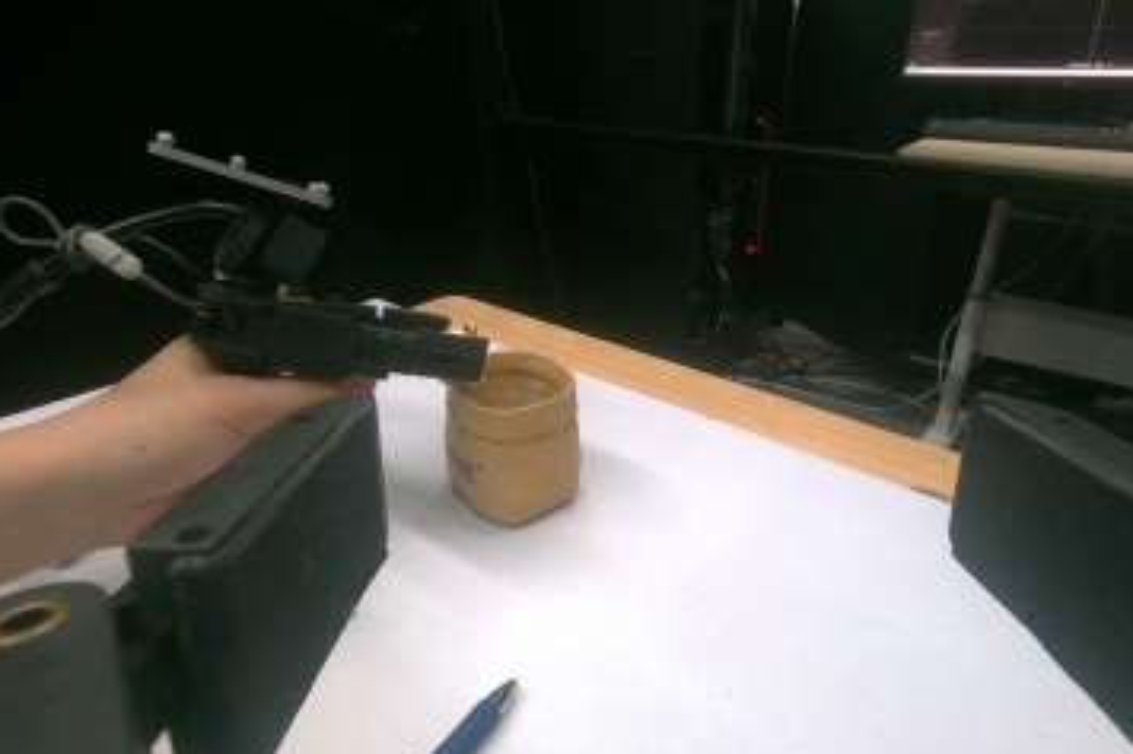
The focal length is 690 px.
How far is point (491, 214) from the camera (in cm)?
153.9
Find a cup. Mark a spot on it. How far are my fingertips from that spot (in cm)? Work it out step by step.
Where the fingertips would meet: pixel (647, 421), depth ≈ 11.2 cm
Cup: pixel (513, 437), depth ≈ 36.5 cm
Forward = object depth − fingertip depth = 36.5 − 11.2 = 25.3 cm
Right of the fingertips ≈ -5.0 cm
Down from the fingertips ≈ 2.3 cm
Total distance = √(forward² + right² + down²) = √(25.3² + (-5.0)² + 2.3²) = 25.9 cm
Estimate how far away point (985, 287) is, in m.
1.515
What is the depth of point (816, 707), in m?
0.286
